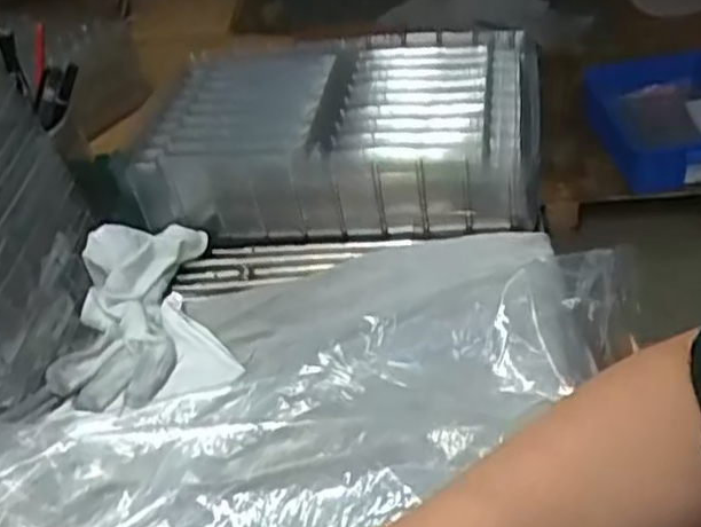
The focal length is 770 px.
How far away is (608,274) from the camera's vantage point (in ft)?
1.488

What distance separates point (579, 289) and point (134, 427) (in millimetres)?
262

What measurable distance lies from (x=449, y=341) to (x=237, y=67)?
0.322 m

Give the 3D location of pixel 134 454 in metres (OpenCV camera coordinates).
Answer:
(-0.110, 0.097, 0.395)

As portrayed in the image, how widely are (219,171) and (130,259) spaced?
3.30 inches

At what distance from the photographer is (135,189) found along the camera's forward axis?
1.772ft

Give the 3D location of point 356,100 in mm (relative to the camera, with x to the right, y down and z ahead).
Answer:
(5, -118, 555)

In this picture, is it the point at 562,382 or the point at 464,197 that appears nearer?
the point at 562,382

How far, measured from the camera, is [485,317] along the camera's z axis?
446 mm

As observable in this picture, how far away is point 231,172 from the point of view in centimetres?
52.5

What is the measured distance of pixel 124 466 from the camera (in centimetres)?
39.4

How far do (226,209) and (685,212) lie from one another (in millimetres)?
1401

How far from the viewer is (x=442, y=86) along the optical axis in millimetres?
558

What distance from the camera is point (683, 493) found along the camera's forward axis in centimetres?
30.6

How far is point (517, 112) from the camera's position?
1.739ft

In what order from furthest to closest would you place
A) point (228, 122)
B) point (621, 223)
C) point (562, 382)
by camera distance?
point (621, 223) > point (228, 122) > point (562, 382)

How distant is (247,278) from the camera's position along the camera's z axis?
20.43 inches

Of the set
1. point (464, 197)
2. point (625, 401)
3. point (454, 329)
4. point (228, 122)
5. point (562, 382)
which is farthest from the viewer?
point (228, 122)

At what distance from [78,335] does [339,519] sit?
8.86 inches

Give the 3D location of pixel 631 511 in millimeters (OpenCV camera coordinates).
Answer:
(110, 97, 301)

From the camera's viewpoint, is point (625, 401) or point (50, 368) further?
point (50, 368)

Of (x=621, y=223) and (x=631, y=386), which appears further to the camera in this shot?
(x=621, y=223)

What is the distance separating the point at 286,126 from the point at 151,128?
4.23 inches
